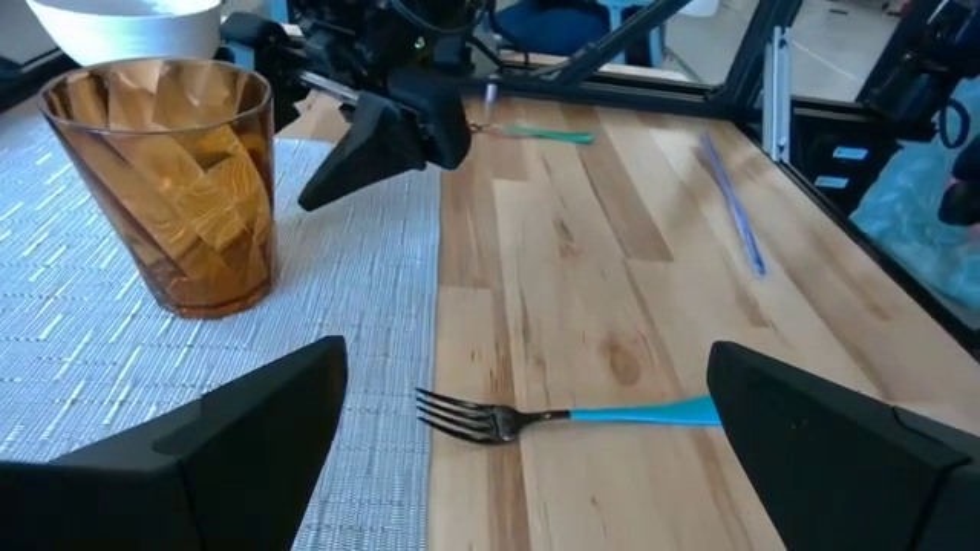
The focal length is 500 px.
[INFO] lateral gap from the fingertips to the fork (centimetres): 1.7 left
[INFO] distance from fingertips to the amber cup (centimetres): 19.3
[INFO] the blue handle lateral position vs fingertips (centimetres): 9.4 right
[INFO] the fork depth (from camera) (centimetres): 24.2
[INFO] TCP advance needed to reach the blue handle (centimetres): 12.8
